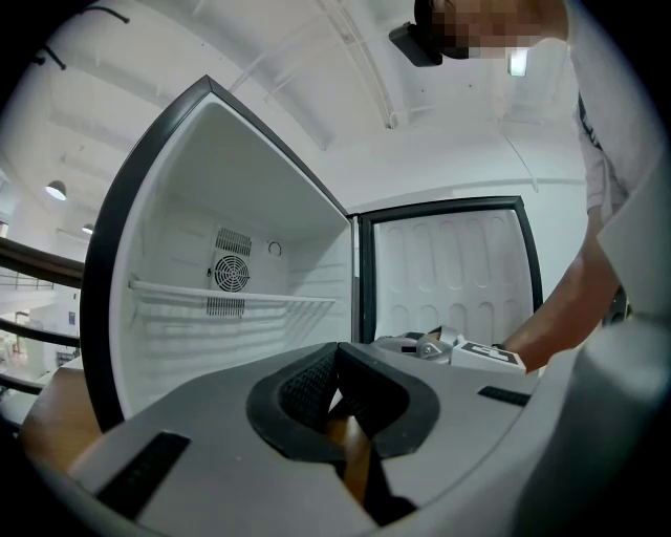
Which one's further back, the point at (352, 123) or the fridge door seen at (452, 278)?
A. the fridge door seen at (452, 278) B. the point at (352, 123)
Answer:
B.
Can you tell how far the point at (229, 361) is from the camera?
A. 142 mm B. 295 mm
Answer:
B.
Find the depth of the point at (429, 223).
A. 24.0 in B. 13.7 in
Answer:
B.
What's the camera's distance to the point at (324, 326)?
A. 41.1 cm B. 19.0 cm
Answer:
A.
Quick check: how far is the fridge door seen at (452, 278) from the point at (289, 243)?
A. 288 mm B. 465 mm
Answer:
B.
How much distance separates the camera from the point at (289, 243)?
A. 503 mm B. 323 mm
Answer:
A.
